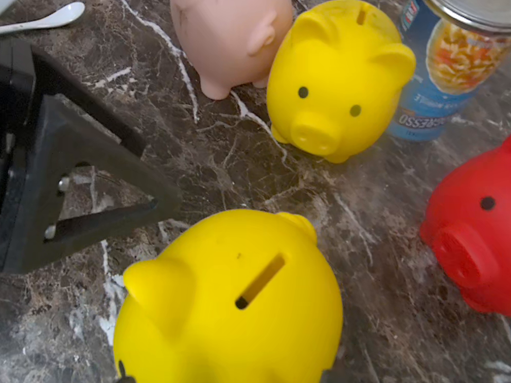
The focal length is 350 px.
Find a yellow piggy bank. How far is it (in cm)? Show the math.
Pixel: (231, 313)
Opposite edges: (115, 328), (335, 354)
Size in pixels = sqrt((335 - 115)^2 + (354 - 328)^2) = 222 px
Physical size ≈ 9.0 cm
Distance from the camera = focal length * physical size / size in pixels = 350 * 9.0 / 222 = 14.2 cm
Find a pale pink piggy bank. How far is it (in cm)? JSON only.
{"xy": [231, 2], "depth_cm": 25.7}
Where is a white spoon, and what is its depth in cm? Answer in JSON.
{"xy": [70, 11], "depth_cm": 35.5}
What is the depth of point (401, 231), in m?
0.276
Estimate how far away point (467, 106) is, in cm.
35.5
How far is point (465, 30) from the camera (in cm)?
23.7
